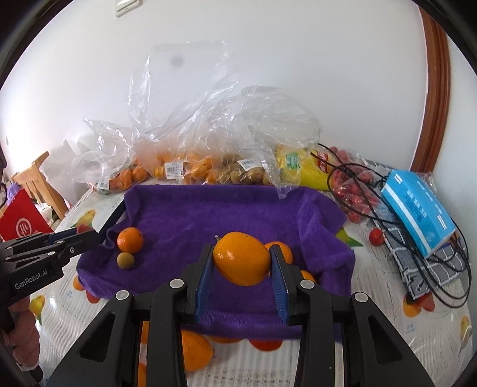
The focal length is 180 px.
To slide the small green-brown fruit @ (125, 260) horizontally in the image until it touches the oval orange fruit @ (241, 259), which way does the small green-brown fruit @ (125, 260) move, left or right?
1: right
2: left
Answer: 1
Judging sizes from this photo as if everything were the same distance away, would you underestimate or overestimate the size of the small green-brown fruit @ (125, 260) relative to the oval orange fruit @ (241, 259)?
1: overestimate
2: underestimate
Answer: 2
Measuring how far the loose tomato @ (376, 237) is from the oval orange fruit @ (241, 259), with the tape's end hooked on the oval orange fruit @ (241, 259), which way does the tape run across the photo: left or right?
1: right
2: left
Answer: 1
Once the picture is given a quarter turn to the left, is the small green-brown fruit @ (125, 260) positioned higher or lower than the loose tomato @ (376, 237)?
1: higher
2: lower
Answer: 2
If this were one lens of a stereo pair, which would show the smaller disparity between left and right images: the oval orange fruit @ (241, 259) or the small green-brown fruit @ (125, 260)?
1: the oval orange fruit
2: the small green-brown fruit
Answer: 2
